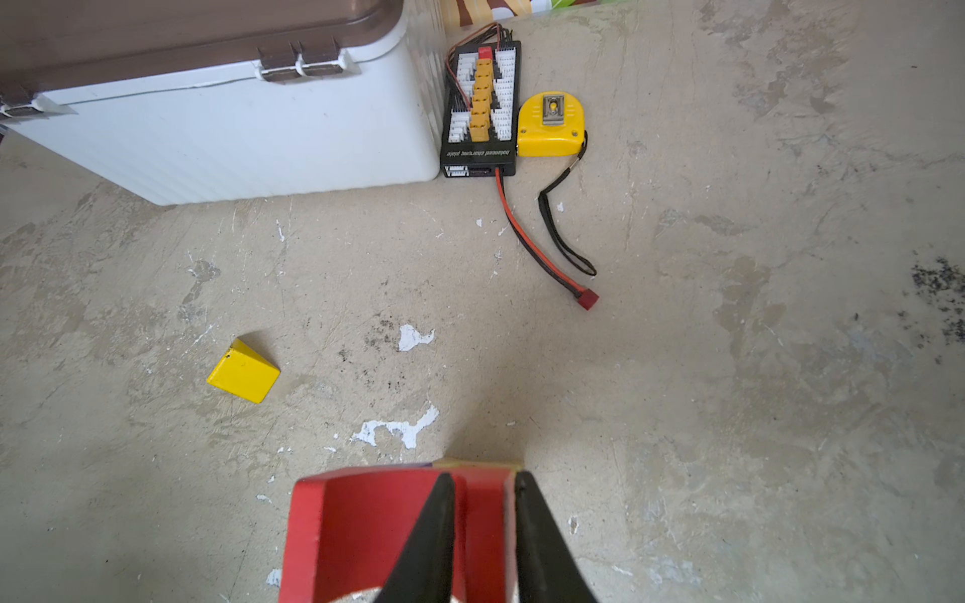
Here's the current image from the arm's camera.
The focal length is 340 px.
To reach the horizontal middle of the picture, the brown lid at (135, 28) must slide right.
The position of the yellow block at (243, 373), relative to the brown lid at (135, 28) in the camera's left/right, up/down and forward/back directions, is 0.5 cm to the right, 19.9 cm down and 8.0 cm forward.
